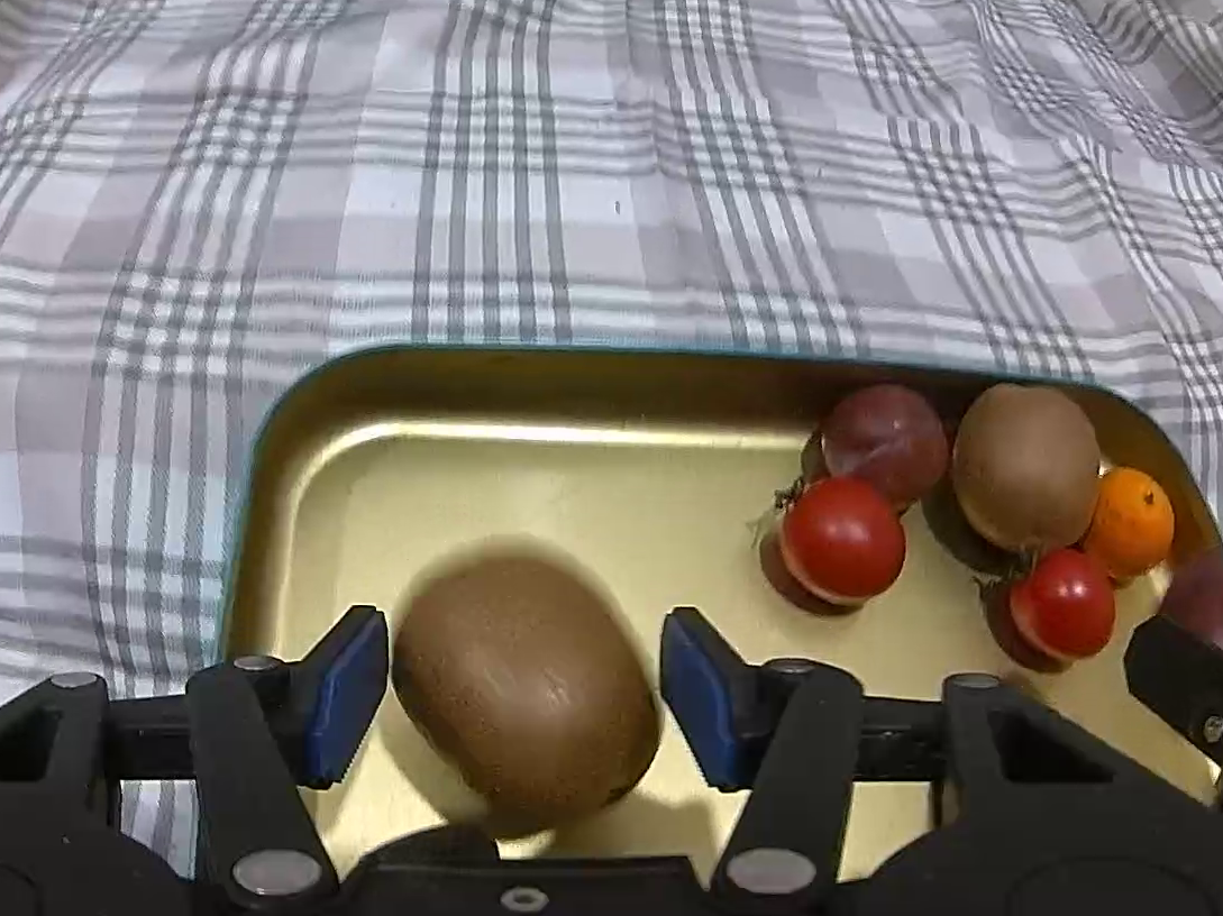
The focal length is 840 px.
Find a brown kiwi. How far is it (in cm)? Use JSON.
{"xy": [517, 672], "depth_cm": 13.9}
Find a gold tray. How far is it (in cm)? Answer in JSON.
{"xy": [647, 465], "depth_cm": 25.0}
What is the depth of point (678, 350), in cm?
23.5
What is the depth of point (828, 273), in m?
0.274
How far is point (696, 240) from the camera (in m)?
0.277
